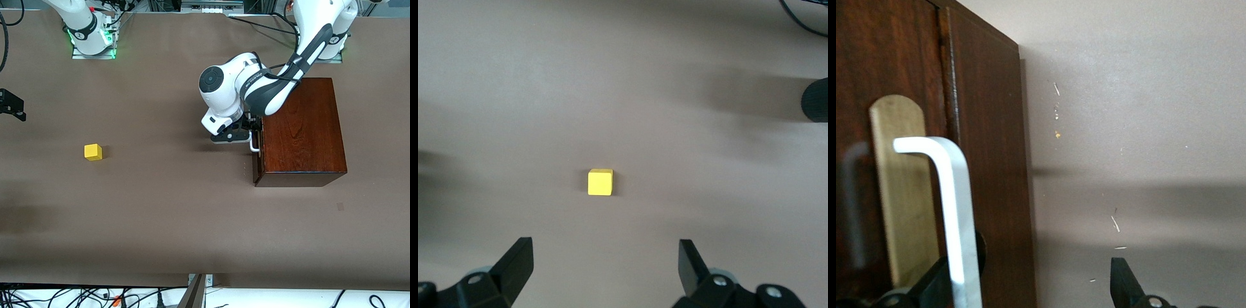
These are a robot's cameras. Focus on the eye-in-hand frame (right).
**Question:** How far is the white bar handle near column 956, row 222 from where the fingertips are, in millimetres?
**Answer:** 65 millimetres

